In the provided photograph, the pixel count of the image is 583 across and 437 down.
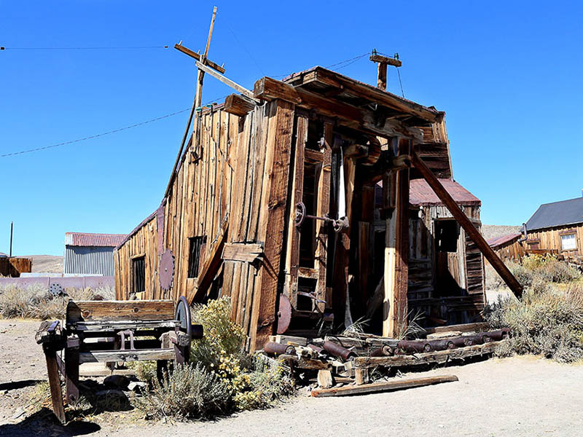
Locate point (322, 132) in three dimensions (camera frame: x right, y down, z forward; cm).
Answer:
(53, -149, 896)

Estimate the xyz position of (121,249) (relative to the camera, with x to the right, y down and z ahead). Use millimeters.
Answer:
(-5090, 927, 15539)

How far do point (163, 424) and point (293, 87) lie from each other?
5.20 metres

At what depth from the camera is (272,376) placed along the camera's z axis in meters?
6.55

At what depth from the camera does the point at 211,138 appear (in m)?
10.9

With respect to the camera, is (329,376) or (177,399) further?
(329,376)

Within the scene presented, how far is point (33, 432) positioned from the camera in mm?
4996

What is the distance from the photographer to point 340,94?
854 centimetres

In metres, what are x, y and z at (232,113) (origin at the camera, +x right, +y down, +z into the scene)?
(-1.09, -1.93, 9.56)

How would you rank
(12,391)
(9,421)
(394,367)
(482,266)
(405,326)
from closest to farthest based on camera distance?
(9,421) → (12,391) → (394,367) → (405,326) → (482,266)

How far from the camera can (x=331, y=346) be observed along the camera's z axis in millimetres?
7488

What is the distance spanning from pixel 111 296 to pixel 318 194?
40.2 ft

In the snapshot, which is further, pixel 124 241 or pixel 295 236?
pixel 124 241

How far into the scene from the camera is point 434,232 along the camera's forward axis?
12922mm

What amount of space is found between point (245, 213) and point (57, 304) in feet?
32.6

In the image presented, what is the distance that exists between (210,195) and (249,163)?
2.09 metres

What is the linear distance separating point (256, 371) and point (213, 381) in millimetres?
870

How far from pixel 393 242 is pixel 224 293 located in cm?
325

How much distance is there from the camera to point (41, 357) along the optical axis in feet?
29.8

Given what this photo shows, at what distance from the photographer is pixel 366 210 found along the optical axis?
10.7 meters

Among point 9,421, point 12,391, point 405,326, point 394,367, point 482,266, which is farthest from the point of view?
point 482,266

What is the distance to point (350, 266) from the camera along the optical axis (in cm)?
1051
